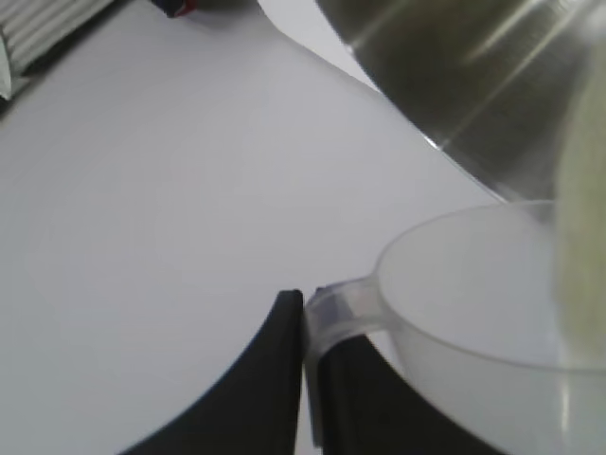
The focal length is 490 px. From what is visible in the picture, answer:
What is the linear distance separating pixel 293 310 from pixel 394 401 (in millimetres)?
37

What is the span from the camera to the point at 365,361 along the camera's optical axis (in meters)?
0.088

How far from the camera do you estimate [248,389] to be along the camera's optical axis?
7.8cm

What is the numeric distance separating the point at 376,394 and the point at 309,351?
1.34 inches

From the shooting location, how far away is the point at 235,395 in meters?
0.076

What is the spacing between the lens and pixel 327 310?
107 millimetres

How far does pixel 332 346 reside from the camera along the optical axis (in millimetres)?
93

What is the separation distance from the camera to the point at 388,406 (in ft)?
0.241

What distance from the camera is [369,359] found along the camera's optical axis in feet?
0.289

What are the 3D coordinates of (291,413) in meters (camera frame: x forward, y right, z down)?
(0.074, -0.003, 0.030)

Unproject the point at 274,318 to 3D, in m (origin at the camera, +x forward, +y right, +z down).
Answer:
(0.102, -0.007, 0.021)

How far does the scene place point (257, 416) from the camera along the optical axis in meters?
0.070

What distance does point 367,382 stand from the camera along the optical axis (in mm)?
81

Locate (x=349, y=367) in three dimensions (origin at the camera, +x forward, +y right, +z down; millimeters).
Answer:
(85, 7, 26)
